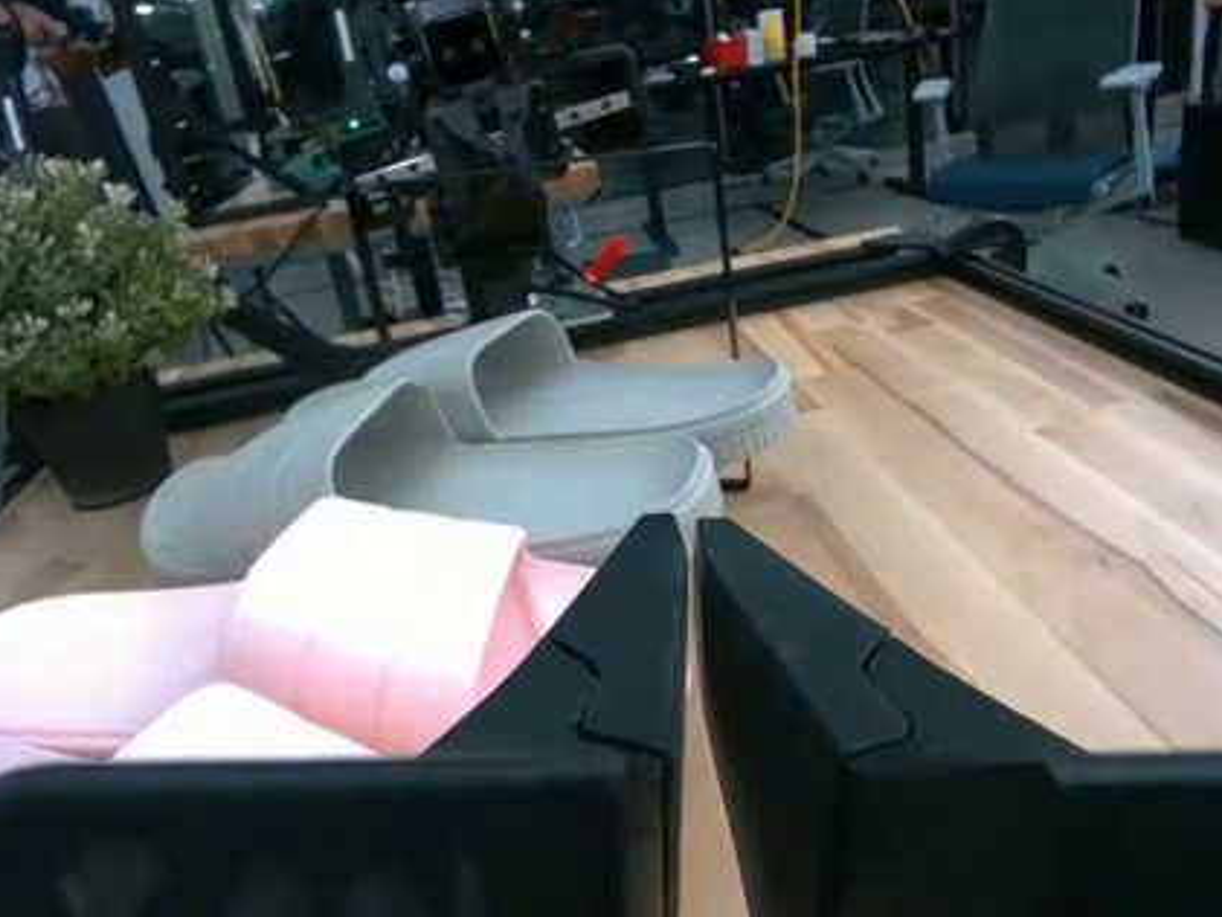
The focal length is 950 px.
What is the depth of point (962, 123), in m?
3.472
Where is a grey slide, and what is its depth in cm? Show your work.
Location: (364, 442)
Edges: (161, 488), (711, 461)
Apparent size = √((711 - 161)² + (488 - 461)²) = 551 px
True size ≈ 23.8 cm
Distance from the camera = focal length · true size / apparent size = 950 · 23.8 / 551 = 41.0 cm
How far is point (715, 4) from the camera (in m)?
4.694
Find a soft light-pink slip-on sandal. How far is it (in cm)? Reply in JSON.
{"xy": [396, 605], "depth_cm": 25.7}
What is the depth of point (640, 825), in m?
0.036
